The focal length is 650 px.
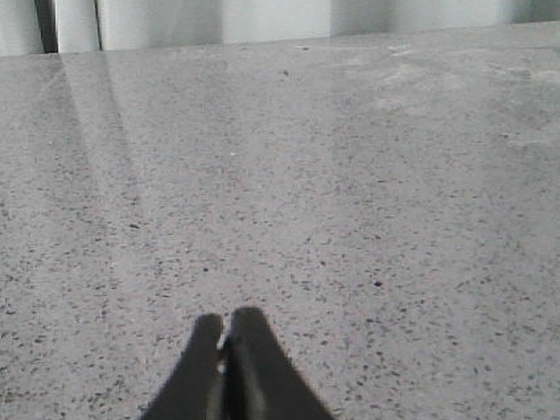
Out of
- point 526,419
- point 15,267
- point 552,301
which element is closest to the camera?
point 526,419

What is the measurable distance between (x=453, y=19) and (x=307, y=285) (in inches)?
18.03

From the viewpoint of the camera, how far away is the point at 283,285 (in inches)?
10.90

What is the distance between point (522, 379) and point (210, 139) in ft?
0.831

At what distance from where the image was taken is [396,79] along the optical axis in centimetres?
51.5

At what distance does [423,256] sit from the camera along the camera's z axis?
29.4 centimetres

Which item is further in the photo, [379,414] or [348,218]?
[348,218]

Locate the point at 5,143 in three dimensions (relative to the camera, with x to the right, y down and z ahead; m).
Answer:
(-0.188, -0.046, 0.433)

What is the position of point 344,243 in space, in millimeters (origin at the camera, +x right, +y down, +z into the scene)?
(29, 15, 305)

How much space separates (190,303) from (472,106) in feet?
0.895

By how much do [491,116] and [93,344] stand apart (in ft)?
0.994

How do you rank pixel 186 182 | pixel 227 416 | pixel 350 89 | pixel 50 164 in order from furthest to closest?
pixel 350 89 > pixel 50 164 > pixel 186 182 > pixel 227 416

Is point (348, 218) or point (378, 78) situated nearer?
point (348, 218)

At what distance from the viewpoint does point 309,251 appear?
30.0 cm

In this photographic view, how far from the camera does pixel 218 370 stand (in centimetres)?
9.1

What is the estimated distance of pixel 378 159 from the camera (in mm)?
385

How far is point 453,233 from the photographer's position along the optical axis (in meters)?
0.310

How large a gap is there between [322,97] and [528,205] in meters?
0.196

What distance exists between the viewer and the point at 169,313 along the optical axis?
0.262m

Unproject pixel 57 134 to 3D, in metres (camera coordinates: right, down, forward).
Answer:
(-0.156, -0.053, 0.444)

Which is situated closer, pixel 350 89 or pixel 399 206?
pixel 399 206

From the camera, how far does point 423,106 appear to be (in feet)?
1.505

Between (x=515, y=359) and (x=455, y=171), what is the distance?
0.151m
